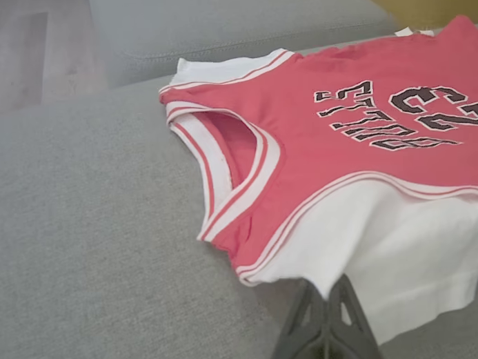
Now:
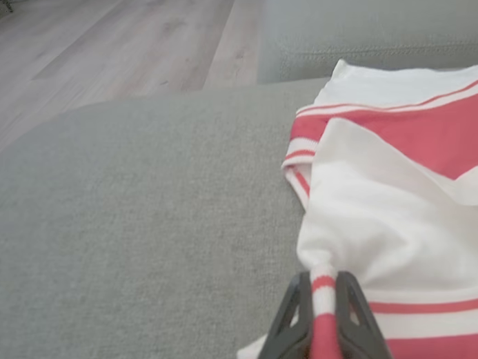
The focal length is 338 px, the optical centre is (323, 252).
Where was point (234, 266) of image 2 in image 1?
[155, 184]
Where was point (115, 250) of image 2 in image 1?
[67, 197]
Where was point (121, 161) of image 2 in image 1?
[37, 151]
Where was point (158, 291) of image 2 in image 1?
[111, 207]
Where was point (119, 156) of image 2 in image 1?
[32, 148]
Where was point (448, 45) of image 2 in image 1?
[265, 39]
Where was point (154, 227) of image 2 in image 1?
[89, 179]
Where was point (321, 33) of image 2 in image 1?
[160, 39]
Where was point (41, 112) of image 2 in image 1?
out of view
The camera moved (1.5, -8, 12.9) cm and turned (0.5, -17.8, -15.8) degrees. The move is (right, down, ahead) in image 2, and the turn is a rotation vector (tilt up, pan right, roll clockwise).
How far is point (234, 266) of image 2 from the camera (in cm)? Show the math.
In image 1: (155, 184)
Lens distortion: small
Corrected for the turn = (155, 184) rotated by (-0.5, 17.8, 15.8) degrees = (292, 167)
Parallax in y = 167 - 266 = -99 px
Pixels from centre = 167 - 252 = -85 px
Depth = (focal length * move down - pixels from centre * move ahead) / parallax = (338 * (-8) - (-85) * 12.9) / (-99) = (-2704 - (-1096.5)) / (-99) = -1607.5 / (-99) = 16.2 cm
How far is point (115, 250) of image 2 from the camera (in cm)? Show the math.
In image 1: (67, 197)
Lens distortion: too large to triangulate
Estimated depth: about 17.4 cm
